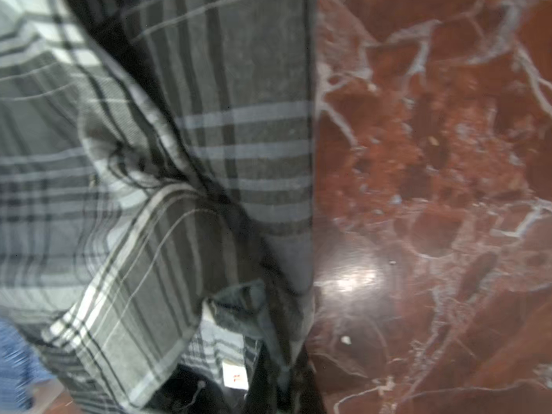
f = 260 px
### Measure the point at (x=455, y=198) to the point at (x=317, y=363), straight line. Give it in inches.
Straight line: 6.3 in.

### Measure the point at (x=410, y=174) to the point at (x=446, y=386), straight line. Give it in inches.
Straight line: 6.5 in.

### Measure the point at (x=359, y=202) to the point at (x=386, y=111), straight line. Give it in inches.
Straight line: 2.3 in.

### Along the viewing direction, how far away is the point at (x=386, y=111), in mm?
Maybe 169 mm.

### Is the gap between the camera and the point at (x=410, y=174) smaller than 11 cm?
No.

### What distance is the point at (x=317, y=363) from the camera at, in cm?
The depth is 21.8 cm.

